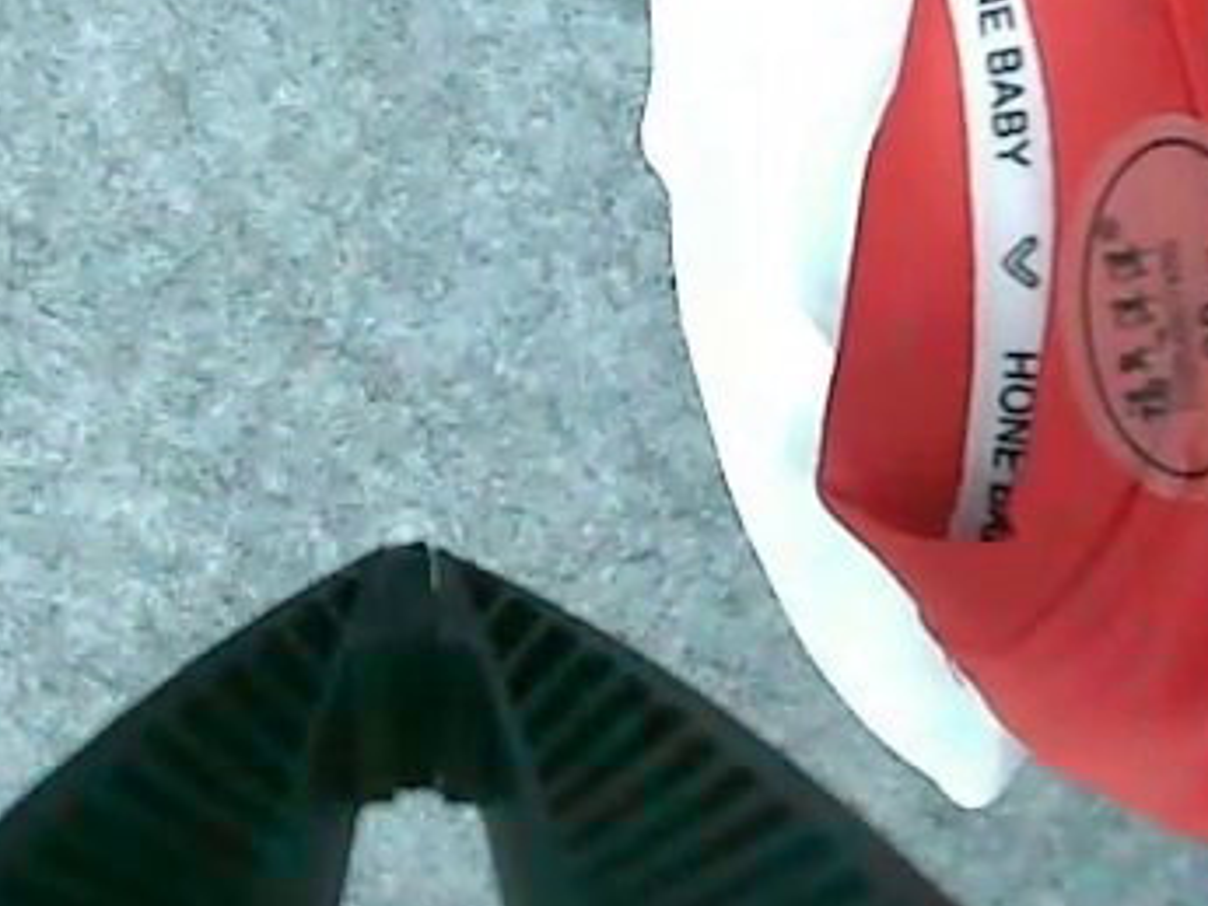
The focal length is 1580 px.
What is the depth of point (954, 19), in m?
0.16
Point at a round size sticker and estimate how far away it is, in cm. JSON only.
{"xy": [1181, 274], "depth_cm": 15.2}
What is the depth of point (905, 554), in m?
0.16
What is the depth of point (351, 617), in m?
0.12
